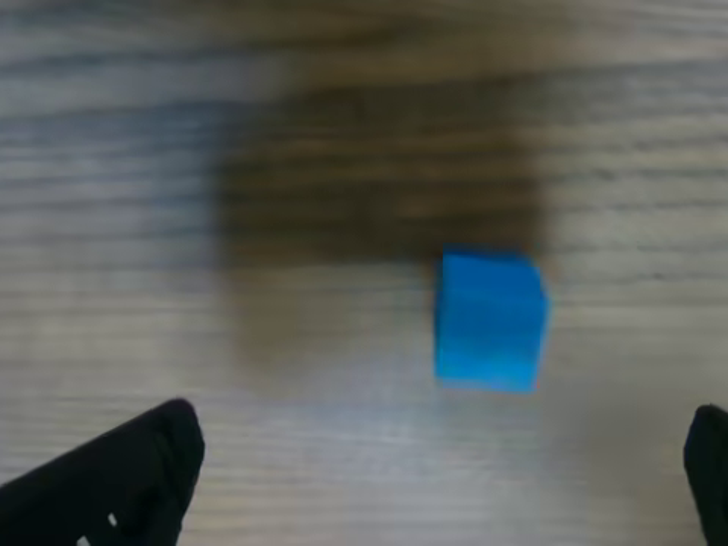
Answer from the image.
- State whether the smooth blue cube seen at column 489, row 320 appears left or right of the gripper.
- Right.
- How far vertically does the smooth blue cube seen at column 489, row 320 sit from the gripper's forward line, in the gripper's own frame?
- Up 0.2 inches.
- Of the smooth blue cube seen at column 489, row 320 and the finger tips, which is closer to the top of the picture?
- The smooth blue cube seen at column 489, row 320.
